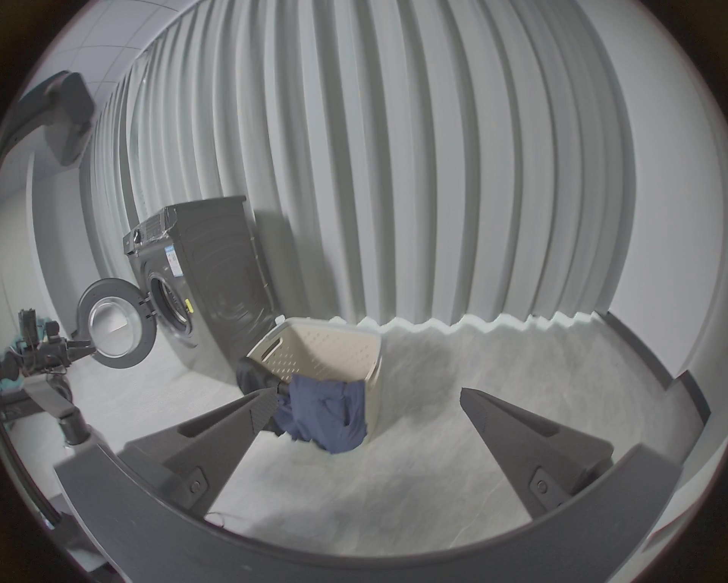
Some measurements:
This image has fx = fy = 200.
Input: What's the range from the camera to the spot at pixel [287, 425]?
Output: Around 403 mm
Input: Which object, the spot at pixel [353, 336] or the spot at pixel [259, 170], has more distance to the camera?
Output: The spot at pixel [259, 170]
Input: Find the distance between the spot at pixel [383, 252] and the camera.
Output: Around 976 mm
Input: how far between the spot at pixel [383, 252] and the spot at pixel [259, 170]
Output: Around 794 mm
Input: Quick check: how far is the spot at pixel [287, 425] from the spot at pixel [353, 336]?
Output: Around 333 mm
Input: For the log: distance between the spot at pixel [415, 235] and the spot at pixel [286, 273]?
Output: Around 766 mm
Input: I'd like the distance from the camera to the spot at pixel [485, 141].
Output: Around 683 mm
Input: The spot at pixel [286, 273] vs the spot at pixel [415, 235], which is nearer the lens?
Output: The spot at pixel [415, 235]
